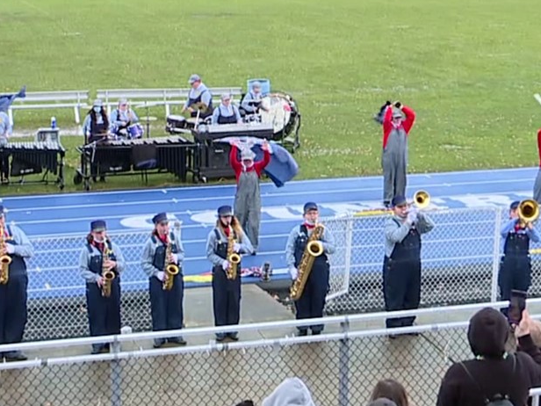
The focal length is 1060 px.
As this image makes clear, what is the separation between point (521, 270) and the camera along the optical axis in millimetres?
11516

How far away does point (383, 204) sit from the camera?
688 inches

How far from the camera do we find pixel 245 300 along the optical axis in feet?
41.4

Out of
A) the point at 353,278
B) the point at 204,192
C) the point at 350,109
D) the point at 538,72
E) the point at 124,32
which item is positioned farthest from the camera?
the point at 124,32

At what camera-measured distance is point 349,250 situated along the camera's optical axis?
12370mm

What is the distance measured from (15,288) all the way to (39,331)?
1.04 metres

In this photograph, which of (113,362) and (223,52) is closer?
(113,362)

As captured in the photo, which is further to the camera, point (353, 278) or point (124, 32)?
point (124, 32)

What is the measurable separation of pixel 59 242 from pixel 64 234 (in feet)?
3.69

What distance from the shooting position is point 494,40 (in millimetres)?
39161

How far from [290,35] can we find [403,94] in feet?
40.1

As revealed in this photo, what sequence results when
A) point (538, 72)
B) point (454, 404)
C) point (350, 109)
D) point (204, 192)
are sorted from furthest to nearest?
point (538, 72)
point (350, 109)
point (204, 192)
point (454, 404)

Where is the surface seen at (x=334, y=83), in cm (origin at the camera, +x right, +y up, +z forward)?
(181, 337, 3018)

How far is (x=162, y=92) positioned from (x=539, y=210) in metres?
15.6

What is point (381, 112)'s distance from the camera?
17.0 meters

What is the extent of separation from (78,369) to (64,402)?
80 centimetres

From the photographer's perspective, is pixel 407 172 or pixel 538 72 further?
pixel 538 72

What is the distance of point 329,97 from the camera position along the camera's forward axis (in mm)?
28087

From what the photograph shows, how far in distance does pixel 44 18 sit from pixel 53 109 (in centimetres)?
1931

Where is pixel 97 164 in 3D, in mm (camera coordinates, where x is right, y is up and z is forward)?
(-3013, 666, 18563)

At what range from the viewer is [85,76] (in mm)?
31055

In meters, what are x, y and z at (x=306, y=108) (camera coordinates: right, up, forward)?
(0.90, 2.34, 26.36)

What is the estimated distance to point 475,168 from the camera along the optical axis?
20103 mm
